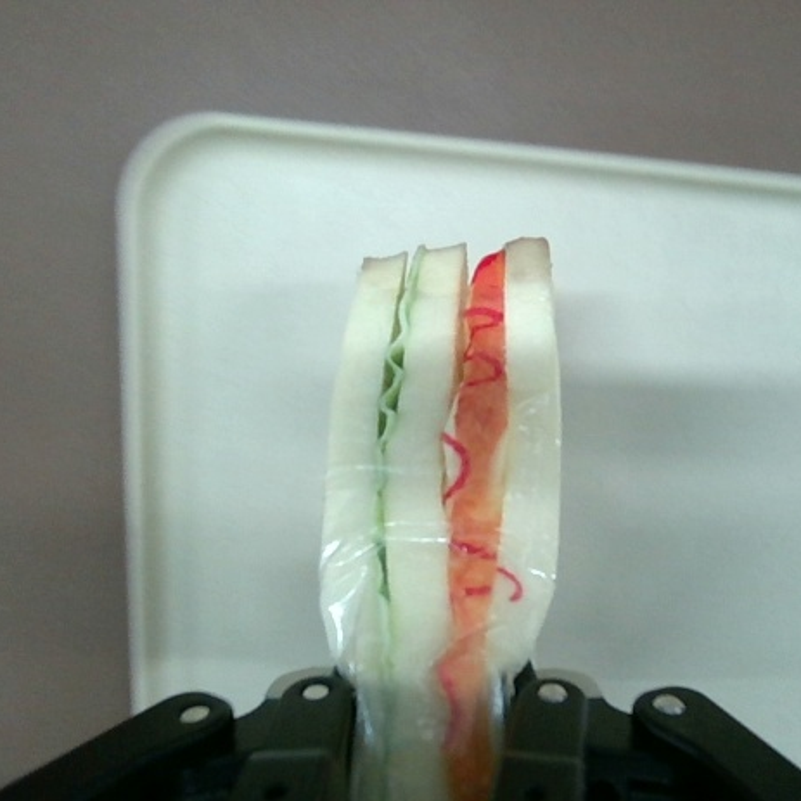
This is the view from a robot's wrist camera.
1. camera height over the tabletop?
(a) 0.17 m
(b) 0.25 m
(b)
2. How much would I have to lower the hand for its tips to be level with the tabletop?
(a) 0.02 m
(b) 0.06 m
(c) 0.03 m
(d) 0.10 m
(d)
